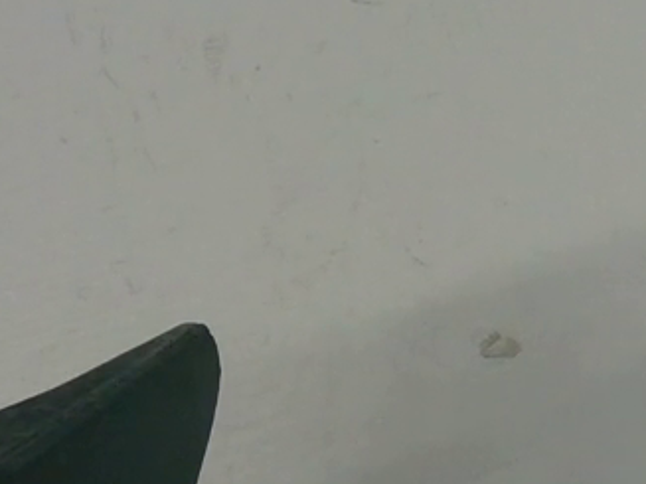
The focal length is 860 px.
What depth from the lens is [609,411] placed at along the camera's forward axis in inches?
8.84

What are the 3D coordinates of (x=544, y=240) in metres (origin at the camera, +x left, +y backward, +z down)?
(-0.067, -0.254, -0.001)

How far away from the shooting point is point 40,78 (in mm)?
310

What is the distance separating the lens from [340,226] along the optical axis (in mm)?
265

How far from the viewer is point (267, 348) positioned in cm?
24.8

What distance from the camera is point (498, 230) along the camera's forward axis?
0.847 feet

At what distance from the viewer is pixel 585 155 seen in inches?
10.55

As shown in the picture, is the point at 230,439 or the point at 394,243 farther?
the point at 394,243

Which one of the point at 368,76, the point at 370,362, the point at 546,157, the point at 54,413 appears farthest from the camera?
the point at 368,76

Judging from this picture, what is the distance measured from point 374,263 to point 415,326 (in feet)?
0.08

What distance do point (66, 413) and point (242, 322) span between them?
0.14m

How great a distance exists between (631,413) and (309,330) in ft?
0.30

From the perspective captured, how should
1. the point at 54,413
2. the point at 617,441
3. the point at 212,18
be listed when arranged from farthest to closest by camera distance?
the point at 212,18 → the point at 617,441 → the point at 54,413

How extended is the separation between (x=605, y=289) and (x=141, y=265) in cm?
13.7

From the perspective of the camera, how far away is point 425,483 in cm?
22.3

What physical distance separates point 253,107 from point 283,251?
0.06 m

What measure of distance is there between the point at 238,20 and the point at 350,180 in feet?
0.27

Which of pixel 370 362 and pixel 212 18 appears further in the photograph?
pixel 212 18

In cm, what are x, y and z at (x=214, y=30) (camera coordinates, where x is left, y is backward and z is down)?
(3.6, -31.3, -7.4)

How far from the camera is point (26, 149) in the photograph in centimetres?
29.5

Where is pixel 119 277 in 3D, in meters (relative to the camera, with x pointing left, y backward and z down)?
(0.057, -0.266, 0.010)

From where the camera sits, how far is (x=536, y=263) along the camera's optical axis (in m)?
0.25
